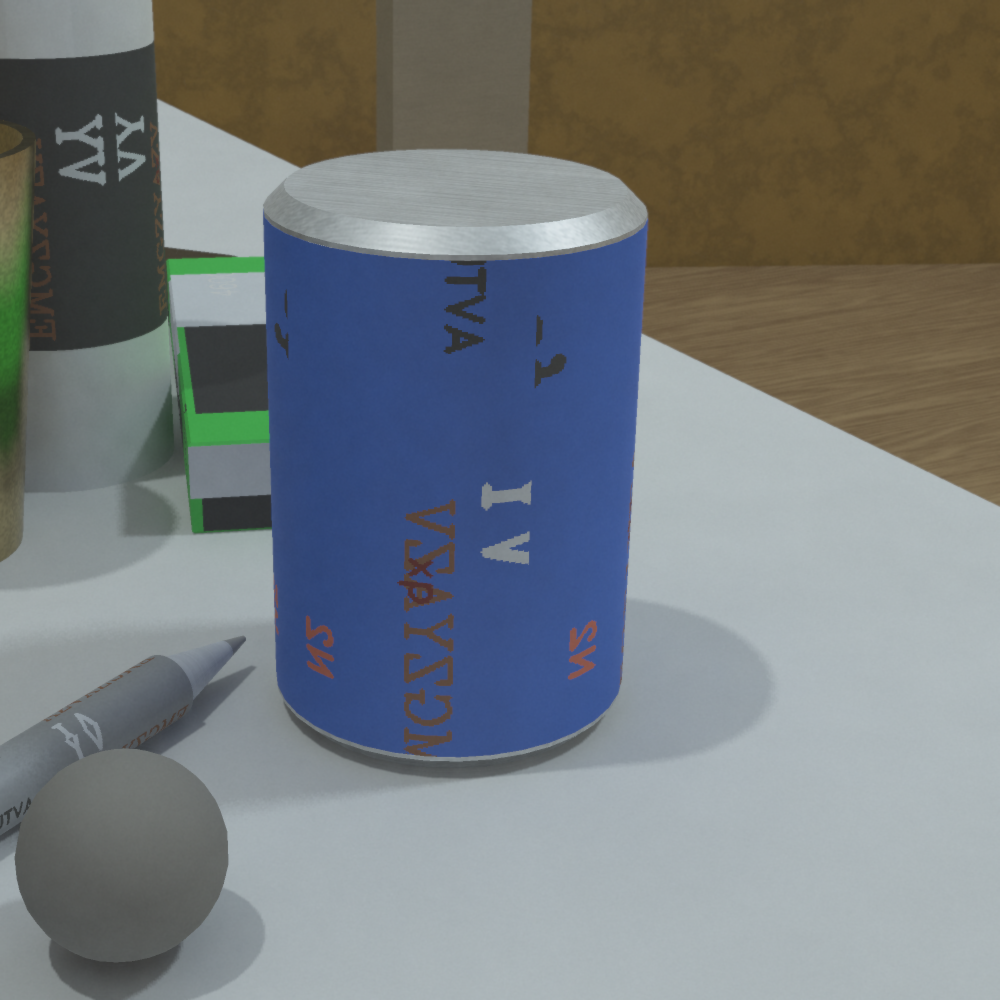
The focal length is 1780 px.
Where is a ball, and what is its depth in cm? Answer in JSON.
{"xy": [121, 855], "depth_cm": 27.8}
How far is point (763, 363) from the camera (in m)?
3.189
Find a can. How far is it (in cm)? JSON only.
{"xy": [452, 448], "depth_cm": 32.4}
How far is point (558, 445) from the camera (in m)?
0.330
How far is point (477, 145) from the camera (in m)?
2.854
